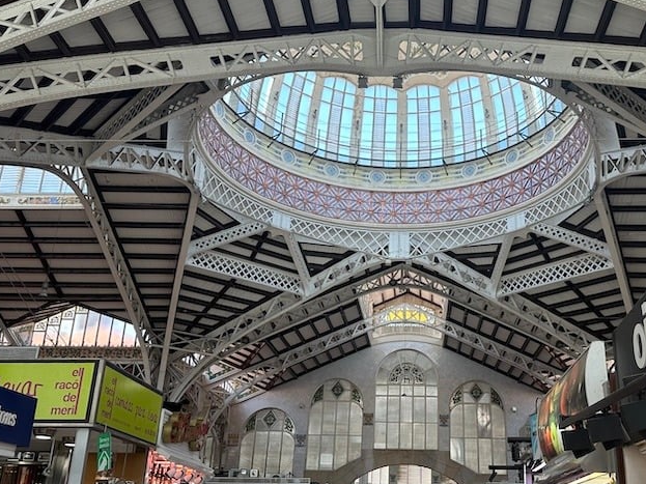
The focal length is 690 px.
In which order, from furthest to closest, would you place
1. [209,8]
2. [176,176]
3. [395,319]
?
[395,319], [176,176], [209,8]

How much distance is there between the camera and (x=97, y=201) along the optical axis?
822 inches

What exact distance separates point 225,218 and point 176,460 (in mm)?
7761

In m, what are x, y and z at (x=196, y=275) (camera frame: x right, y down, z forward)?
(-4.49, 1.19, 25.40)

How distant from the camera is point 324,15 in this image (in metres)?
13.4

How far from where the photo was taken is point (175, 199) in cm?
2107

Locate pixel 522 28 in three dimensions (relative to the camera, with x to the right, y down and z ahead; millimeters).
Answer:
(3681, -3952, 12407)

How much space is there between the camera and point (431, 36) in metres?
13.3

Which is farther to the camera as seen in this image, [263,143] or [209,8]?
[263,143]

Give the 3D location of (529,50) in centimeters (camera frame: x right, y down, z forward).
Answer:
(378, -352, 1230)

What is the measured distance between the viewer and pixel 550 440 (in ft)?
27.6

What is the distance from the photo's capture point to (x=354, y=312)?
34.2 m

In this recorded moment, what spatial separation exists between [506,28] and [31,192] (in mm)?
15911

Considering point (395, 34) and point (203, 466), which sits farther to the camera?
point (203, 466)

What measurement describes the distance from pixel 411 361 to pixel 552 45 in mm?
28659

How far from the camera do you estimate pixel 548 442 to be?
28.2 feet

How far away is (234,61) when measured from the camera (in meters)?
13.2

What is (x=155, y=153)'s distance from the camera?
61.5 feet

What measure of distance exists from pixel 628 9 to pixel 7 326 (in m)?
24.9

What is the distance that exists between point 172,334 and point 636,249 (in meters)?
17.6

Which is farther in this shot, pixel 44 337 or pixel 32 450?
pixel 44 337

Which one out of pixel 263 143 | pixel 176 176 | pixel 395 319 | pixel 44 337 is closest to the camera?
pixel 176 176

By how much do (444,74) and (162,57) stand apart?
55.2 feet
